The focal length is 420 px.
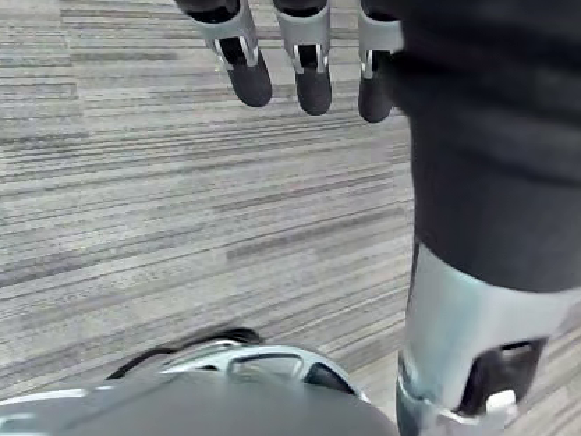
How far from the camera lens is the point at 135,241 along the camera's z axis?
566 millimetres

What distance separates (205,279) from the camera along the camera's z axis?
1.902 feet

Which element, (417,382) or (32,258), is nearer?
(417,382)

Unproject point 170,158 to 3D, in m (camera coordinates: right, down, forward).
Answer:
(-0.159, -0.083, 0.604)

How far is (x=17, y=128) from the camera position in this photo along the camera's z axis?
1.824ft

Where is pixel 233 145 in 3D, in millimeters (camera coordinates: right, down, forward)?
(-82, -108, 638)

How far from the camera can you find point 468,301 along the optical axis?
0.068 metres

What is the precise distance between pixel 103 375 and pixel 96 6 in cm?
48.4

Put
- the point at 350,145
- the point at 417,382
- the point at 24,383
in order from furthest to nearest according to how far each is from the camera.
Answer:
the point at 350,145 > the point at 24,383 > the point at 417,382

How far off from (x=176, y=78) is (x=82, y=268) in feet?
0.937

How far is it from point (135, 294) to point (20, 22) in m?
0.376

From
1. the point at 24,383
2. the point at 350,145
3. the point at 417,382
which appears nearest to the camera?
the point at 417,382

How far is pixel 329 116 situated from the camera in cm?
71.0

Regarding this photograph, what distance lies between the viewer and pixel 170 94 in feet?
2.052

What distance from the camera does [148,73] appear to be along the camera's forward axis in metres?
0.622

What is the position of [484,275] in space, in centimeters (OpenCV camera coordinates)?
(3.1, 0.9, 6.3)

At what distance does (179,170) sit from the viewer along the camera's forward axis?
60.4cm

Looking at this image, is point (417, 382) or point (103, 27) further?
point (103, 27)

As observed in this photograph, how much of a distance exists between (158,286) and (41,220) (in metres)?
0.149

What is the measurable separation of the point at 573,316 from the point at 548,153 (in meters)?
0.929

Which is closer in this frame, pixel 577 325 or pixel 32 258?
pixel 32 258

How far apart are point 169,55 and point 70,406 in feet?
1.891

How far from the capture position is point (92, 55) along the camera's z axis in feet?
1.980
